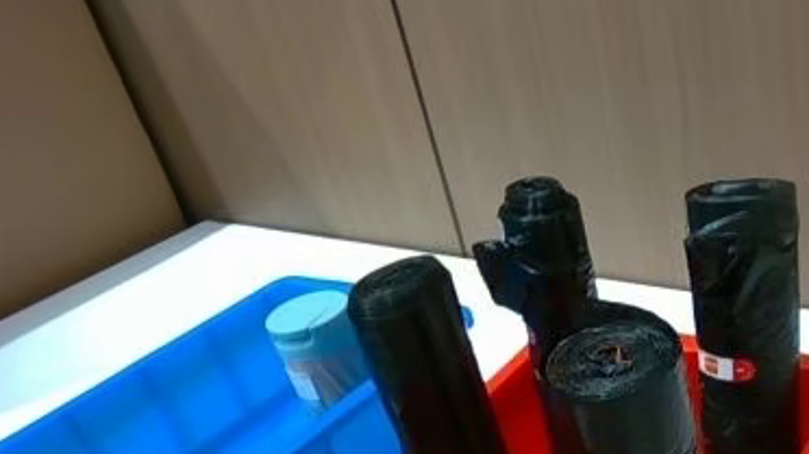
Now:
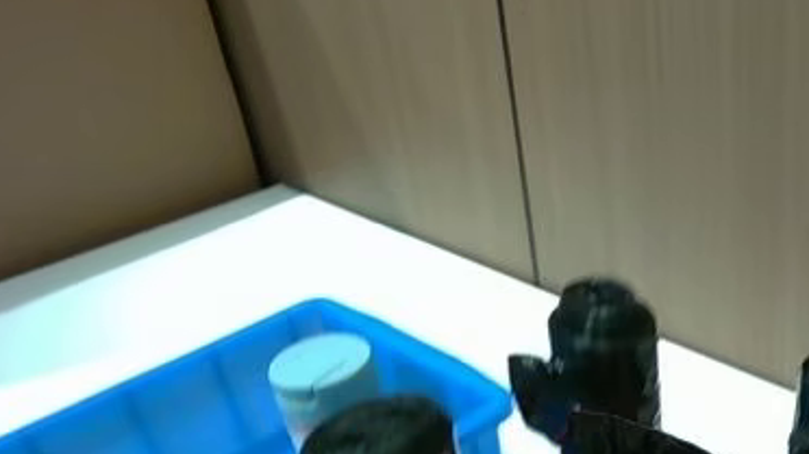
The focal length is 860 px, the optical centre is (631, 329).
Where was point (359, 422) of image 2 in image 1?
[384, 275]
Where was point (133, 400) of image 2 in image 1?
[147, 374]
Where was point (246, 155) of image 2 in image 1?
[169, 198]
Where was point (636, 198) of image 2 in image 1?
[540, 157]
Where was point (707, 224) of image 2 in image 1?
[603, 166]
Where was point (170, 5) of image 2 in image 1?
[82, 66]
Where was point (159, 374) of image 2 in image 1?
[165, 352]
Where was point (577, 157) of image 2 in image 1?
[485, 133]
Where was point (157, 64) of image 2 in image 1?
[77, 121]
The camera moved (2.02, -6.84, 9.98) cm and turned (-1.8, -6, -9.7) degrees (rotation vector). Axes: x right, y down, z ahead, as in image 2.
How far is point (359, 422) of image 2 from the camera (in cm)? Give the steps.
Match in image 1: (384, 275)
Lens distortion: small
With the camera's turn undone = (384, 275) rotated by (1.8, 6, 9.7) degrees = (492, 217)
Shift in y = 217 - 422 = -205 px
Pixels from centre = 217 - 329 = -112 px
Depth = (focal length * move down - pixels from centre * move ahead) / shift = (860 * (-6.84) - (-112) * 9.98) / (-205) = (-5882.4 - (-1117.76)) / (-205) = -4764.64 / (-205) = 23.2 cm
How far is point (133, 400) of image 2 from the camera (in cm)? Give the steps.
Match in image 1: (147, 374)
Lens distortion: small
With the camera's turn undone = (147, 374) rotated by (1.8, 6, 9.7) degrees = (260, 275)
Shift in x = 260 - 133 = 127 px
Pixels from centre = 260 - 631 = -371 px
Depth = (focal length * move right - pixels from centre * move ahead) / shift = (860 * 2.02 - (-371) * 9.98) / 127 = (1737.2 - (-3702.58)) / 127 = 5439.78 / 127 = 42.8 cm
